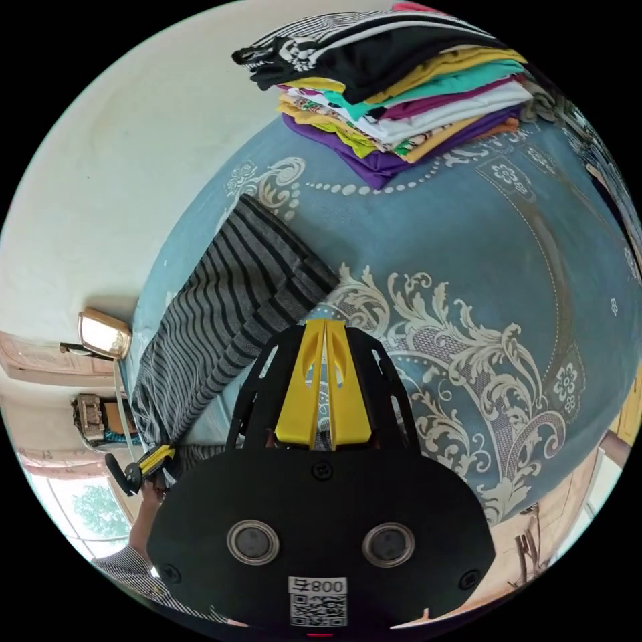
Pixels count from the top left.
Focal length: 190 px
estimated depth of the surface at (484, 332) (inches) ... 5.8
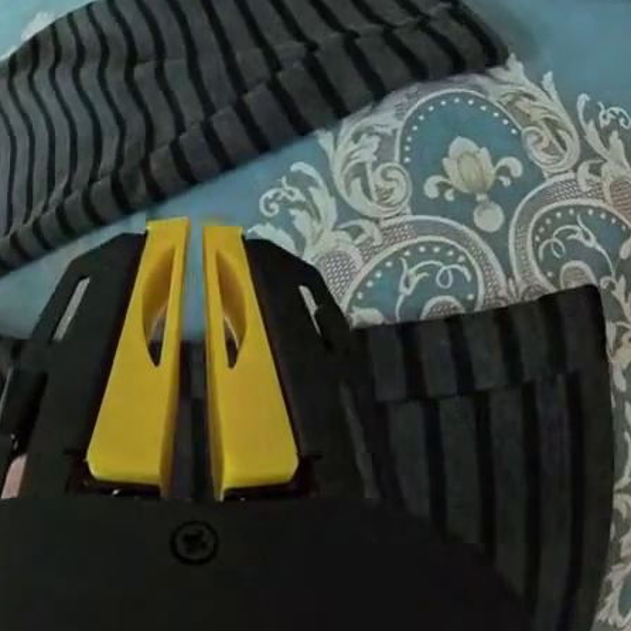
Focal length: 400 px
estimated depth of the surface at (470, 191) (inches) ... 9.7
